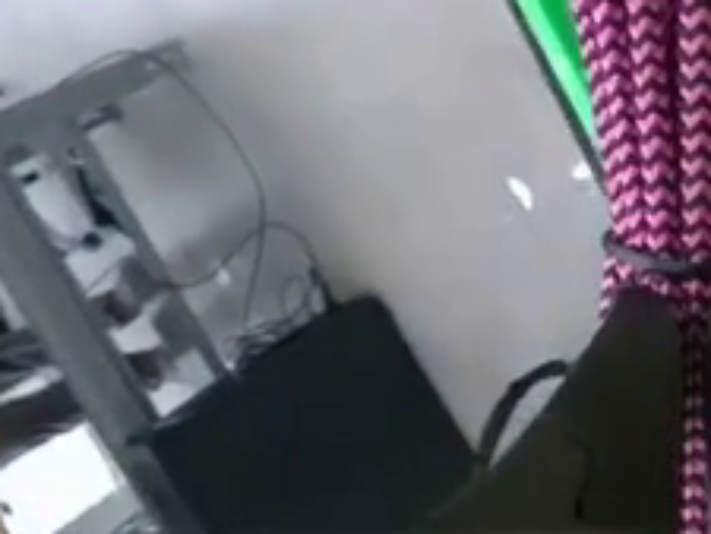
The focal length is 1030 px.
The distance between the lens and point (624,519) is 2.4in.
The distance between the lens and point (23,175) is 102.4in.
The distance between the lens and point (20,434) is 110.3in.
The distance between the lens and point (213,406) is 88.2in.
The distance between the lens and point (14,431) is 110.1in.
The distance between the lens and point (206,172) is 103.8in.
